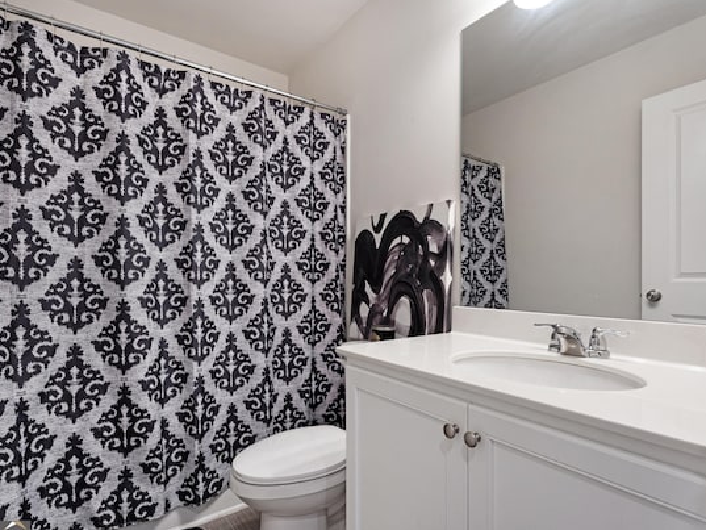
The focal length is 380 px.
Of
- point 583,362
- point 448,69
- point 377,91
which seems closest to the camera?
point 583,362

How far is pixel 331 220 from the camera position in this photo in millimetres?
2020

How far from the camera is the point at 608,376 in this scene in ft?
3.09

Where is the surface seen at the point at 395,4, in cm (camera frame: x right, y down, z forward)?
(20, -120, 177)

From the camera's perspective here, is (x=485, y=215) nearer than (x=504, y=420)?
No

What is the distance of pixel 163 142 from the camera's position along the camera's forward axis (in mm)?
1601

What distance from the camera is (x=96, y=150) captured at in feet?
4.87

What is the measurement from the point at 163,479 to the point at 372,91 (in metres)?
1.95

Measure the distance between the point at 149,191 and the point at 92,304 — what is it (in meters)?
0.48

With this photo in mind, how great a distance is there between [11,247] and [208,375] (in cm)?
81

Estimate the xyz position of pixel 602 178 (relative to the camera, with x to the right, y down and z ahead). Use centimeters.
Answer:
(74, -26, 111)

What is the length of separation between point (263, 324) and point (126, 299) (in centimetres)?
56

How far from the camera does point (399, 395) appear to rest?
98cm

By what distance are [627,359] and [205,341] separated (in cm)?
150

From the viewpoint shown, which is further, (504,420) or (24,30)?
(24,30)

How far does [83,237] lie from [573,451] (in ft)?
5.40

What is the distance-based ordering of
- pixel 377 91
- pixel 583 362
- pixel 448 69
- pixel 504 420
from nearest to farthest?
pixel 504 420, pixel 583 362, pixel 448 69, pixel 377 91

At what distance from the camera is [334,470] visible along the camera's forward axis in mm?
1336

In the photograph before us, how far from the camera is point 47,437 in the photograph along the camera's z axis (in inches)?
54.1

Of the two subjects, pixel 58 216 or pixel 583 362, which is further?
pixel 58 216

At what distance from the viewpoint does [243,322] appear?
1.74m

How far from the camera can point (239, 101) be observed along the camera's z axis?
1.76 m

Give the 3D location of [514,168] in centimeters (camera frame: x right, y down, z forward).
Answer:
(58, -34, 135)
